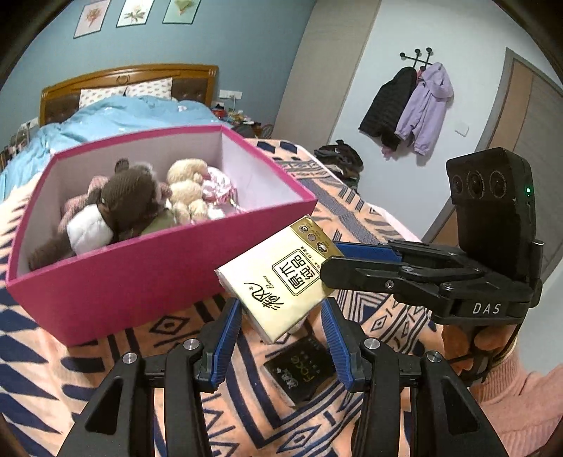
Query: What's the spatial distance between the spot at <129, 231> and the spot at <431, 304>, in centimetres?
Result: 23.8 cm.
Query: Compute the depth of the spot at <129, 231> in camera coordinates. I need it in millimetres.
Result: 170 mm.
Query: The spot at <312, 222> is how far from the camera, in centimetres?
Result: 14.6 cm.
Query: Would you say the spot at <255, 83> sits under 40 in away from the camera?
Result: No.
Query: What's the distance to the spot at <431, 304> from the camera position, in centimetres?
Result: 8.3 cm.
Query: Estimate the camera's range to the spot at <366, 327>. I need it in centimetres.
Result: 24.4 cm.
